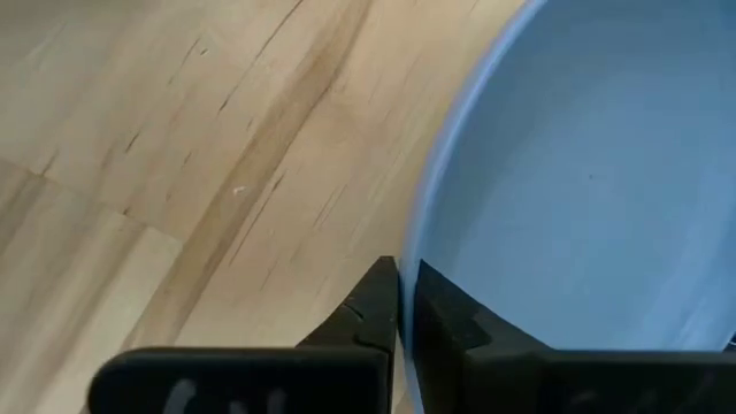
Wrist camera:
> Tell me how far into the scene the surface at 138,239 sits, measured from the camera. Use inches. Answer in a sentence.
In this image, the depth of the surface at 138,239 is roughly 3.6 inches.
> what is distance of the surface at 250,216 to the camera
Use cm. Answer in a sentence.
The surface at 250,216 appears at a camera distance of 10.3 centimetres.
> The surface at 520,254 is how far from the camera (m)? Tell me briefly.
The surface at 520,254 sits 0.131 metres from the camera.
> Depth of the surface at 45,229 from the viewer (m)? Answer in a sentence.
From the viewpoint of this photo, the surface at 45,229 is 0.082 metres away.
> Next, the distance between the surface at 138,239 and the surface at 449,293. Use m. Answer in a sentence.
The actual distance between the surface at 138,239 and the surface at 449,293 is close to 0.076 metres.
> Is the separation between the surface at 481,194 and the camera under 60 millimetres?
No.
